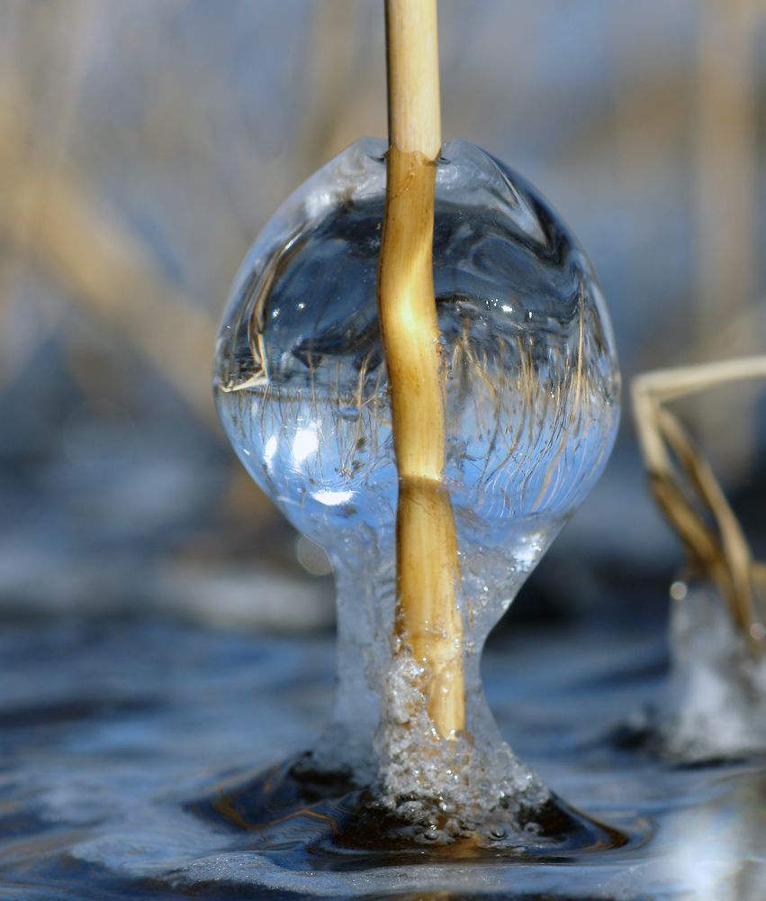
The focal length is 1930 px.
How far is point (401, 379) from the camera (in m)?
0.179
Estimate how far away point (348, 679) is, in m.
0.205
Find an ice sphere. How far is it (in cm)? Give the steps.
Location: (491, 425)
Opposite edges: (426, 793), (447, 144)
Apparent size = sqrt((447 - 426)^2 + (793 - 144)^2) = 649 px
True size ≈ 6.4 cm
Depth = focal length * true size / apparent size = 1930 * 6.4 / 649 = 19.0 cm
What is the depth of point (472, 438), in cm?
18.7
